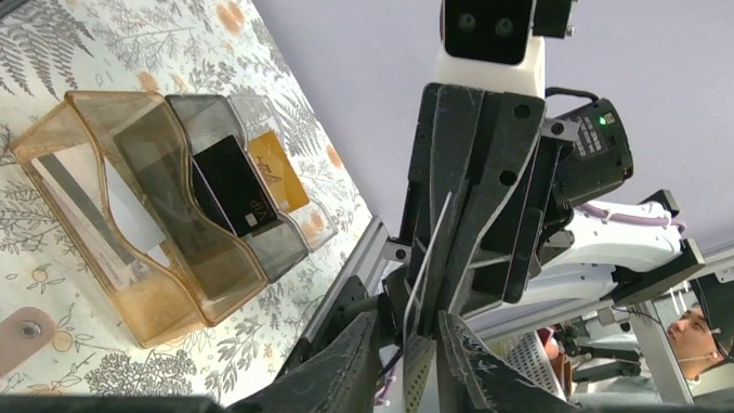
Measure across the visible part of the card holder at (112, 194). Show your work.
Physical size ≈ 9.2 cm
Edges: (79, 250), (192, 175)
Size in pixels = √((192 − 79)² + (250 − 175)²) = 136 px
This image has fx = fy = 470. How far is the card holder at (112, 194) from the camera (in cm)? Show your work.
Distance = focal length × physical size / size in pixels = 470 × 9.2 / 136 = 31.8 cm
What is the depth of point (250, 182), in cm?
42.5
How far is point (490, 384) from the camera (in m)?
0.09
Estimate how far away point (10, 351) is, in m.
0.23
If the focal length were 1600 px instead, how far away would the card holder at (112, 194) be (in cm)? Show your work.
Distance = focal length × physical size / size in pixels = 1600 × 9.2 / 136 = 108.2 cm
